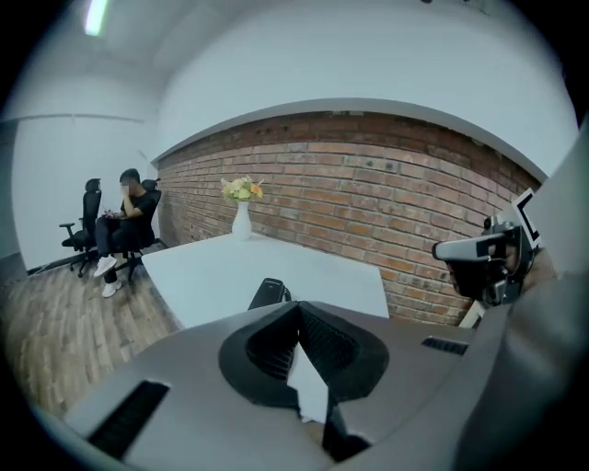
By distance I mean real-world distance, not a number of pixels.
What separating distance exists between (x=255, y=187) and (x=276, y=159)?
0.711 ft

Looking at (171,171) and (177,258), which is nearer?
(177,258)

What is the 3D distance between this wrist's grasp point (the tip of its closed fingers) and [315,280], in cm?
35.1

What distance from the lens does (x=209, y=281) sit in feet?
1.151

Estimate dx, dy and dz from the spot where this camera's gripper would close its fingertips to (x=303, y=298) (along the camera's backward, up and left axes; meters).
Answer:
(-0.242, -0.115, -0.013)

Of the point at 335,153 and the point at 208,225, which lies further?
the point at 208,225

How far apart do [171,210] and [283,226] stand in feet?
5.262

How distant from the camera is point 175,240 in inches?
56.85

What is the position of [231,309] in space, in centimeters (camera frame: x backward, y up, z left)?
(-27.7, -16.8, 14.4)

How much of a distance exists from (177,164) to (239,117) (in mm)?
1162

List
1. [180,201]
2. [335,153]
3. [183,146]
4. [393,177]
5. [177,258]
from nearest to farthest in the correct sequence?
[177,258] → [393,177] → [335,153] → [183,146] → [180,201]

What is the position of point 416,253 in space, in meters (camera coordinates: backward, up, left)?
(-0.492, -0.077, -0.528)

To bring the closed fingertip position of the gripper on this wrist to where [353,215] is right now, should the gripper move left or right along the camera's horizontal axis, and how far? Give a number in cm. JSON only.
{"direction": "right", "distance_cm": 25.1}

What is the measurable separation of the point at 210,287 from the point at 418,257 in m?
0.788

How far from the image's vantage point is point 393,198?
0.499 metres

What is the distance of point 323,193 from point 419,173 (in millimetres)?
428

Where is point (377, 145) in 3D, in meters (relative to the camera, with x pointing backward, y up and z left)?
(-0.477, 0.381, -0.349)

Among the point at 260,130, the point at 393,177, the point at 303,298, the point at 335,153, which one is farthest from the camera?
the point at 260,130

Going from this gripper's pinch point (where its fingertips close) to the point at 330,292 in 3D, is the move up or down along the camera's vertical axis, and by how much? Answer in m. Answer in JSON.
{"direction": "down", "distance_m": 0.114}

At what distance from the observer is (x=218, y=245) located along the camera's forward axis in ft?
1.929

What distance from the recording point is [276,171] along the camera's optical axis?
2.276 feet

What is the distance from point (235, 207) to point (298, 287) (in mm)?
711

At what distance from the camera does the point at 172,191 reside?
4.214ft

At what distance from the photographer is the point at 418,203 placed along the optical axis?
45.7cm

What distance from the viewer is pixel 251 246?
627mm

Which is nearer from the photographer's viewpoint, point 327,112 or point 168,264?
point 168,264

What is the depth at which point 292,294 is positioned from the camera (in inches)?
14.27
